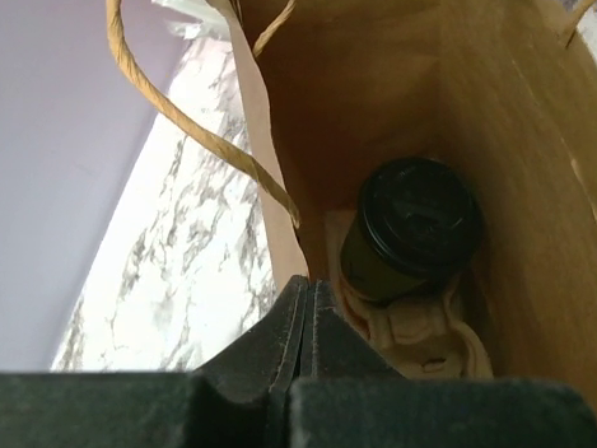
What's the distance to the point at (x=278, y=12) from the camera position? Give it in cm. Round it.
25
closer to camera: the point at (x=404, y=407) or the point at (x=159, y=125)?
point at (x=404, y=407)
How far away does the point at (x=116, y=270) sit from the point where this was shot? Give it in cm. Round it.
68
